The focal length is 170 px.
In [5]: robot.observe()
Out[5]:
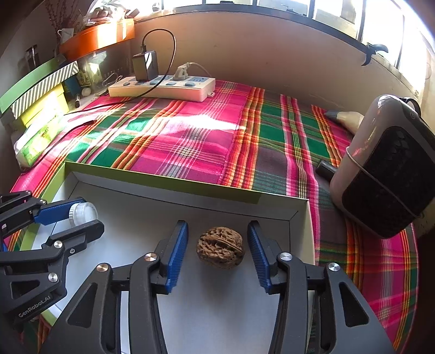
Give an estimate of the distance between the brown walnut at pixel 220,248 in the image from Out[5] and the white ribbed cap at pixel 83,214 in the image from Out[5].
0.114 metres
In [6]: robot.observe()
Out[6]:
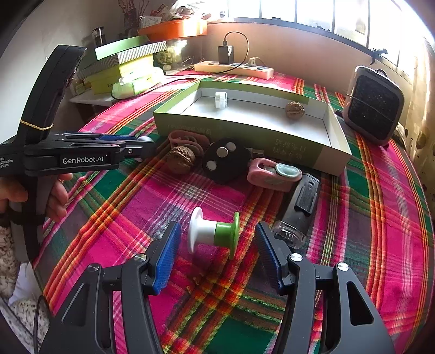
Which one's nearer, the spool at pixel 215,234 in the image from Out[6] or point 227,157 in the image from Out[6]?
the spool at pixel 215,234 in the image from Out[6]
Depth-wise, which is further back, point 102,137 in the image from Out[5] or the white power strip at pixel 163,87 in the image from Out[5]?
the white power strip at pixel 163,87 in the image from Out[5]
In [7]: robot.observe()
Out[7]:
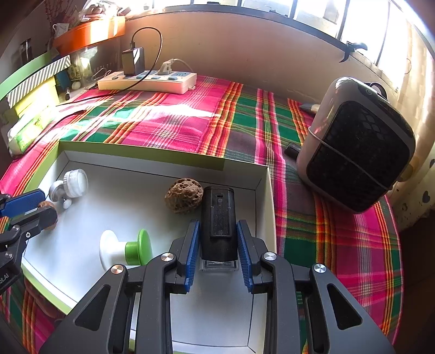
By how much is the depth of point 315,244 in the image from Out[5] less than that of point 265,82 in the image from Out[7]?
0.259 metres
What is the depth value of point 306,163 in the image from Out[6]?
0.164 metres
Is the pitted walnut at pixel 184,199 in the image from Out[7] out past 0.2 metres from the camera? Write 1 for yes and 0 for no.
0
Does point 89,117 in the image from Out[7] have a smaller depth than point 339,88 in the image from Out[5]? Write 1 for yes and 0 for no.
1
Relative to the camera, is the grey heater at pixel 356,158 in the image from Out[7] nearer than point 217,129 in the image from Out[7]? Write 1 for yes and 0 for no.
1
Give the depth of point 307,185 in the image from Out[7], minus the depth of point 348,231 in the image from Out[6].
0.052 metres
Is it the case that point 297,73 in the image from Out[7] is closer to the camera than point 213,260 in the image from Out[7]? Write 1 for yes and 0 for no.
0
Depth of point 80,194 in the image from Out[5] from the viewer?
0.142 metres
